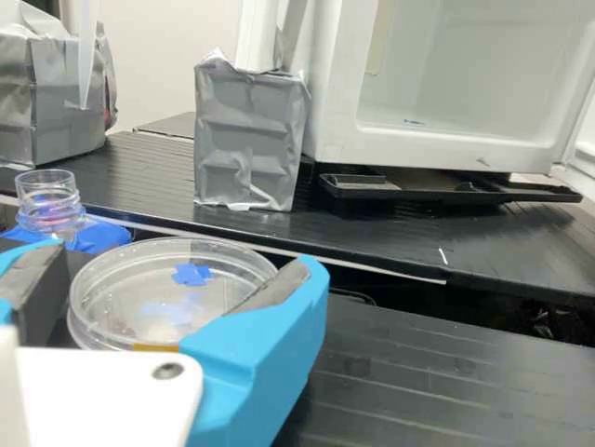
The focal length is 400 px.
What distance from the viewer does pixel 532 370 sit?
19.0cm

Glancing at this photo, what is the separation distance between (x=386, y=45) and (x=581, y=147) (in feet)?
1.08

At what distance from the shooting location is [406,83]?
2.181 feet

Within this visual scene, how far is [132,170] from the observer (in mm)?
410

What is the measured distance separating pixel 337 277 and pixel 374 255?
0.121 feet

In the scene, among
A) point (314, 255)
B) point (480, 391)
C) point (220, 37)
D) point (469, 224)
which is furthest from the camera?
point (220, 37)

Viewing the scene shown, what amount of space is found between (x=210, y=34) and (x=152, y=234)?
3.347 feet

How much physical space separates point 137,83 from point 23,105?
3.231ft

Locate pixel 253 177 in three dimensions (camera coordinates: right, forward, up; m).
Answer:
(-0.041, 0.348, 0.039)

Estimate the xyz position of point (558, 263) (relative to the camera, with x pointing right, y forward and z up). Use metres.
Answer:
(0.206, 0.328, -0.032)

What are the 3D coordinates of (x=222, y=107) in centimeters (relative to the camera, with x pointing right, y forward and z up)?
(-6.3, 32.5, 9.3)

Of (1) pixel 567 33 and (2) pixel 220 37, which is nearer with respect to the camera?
(1) pixel 567 33

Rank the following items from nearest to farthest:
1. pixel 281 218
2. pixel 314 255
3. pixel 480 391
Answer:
pixel 480 391, pixel 314 255, pixel 281 218

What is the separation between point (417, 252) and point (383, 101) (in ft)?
1.38

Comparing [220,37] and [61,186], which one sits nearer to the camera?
[61,186]

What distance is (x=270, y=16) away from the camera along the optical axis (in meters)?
0.32

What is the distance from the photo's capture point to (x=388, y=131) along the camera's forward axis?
389 mm

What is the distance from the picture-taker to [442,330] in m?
0.21

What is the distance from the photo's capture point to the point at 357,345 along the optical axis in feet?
0.63

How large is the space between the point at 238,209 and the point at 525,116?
380 millimetres

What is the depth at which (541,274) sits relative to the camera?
0.31 meters

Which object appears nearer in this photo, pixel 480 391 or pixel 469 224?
pixel 480 391

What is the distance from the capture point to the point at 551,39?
47.5 cm
